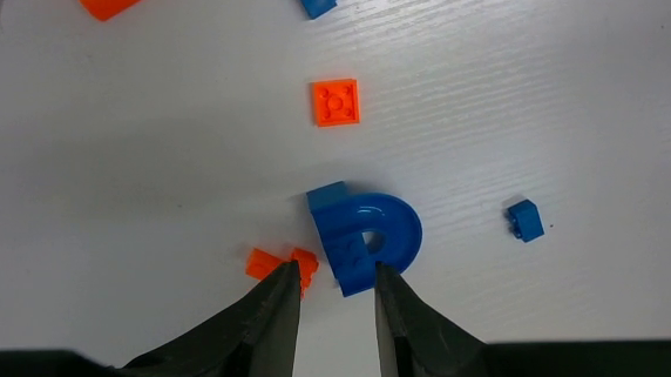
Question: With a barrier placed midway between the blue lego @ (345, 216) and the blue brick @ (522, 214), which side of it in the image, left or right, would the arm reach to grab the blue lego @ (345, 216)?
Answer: left

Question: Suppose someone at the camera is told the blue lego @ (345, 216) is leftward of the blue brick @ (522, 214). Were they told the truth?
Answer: yes

